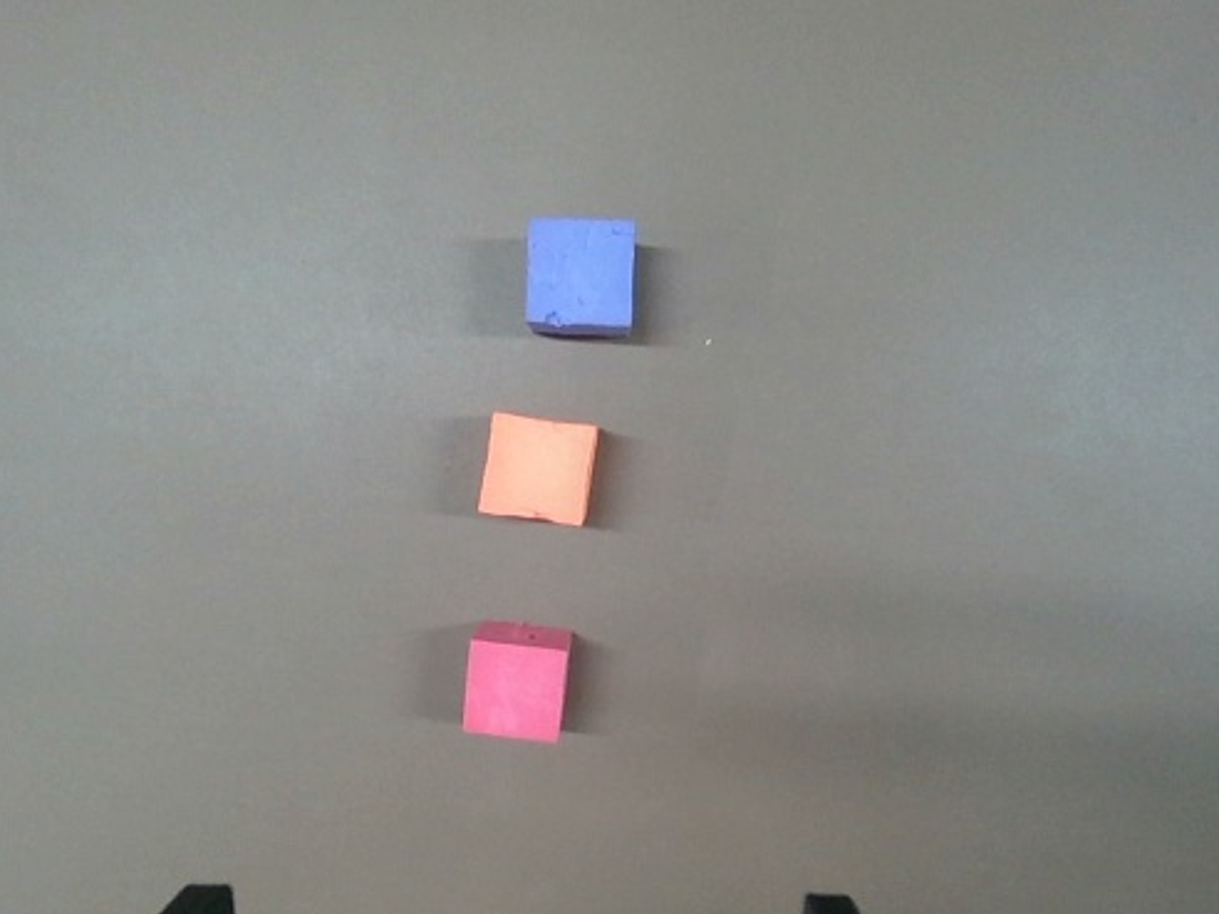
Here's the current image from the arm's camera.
**Tell me how wide the red-pink cube at (519, 682) is.**
about 61 millimetres

**How wide do my fingers need to spread to hold the orange block?**
about 65 millimetres

**How far away does the purple cube at (578, 276) sit from the point where this was shot?**
about 552 millimetres

